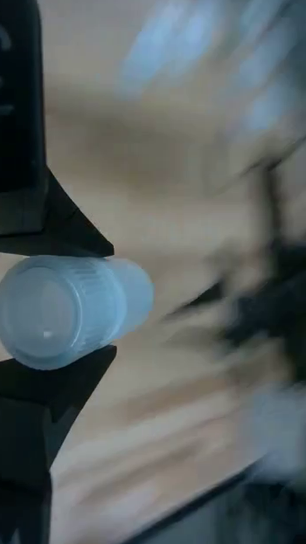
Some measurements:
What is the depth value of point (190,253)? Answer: Roughly 49.2 centimeters
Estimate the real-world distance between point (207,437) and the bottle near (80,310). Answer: Roughly 48.5 centimeters
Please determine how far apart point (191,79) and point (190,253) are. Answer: Roughly 34.2 centimeters
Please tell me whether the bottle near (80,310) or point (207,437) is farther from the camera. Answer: Point (207,437)
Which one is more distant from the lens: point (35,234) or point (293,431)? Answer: Point (293,431)
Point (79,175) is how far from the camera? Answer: Roughly 40.6 centimeters
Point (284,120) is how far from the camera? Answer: Roughly 68.5 centimeters
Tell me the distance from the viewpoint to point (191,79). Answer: Roughly 54.1 centimeters
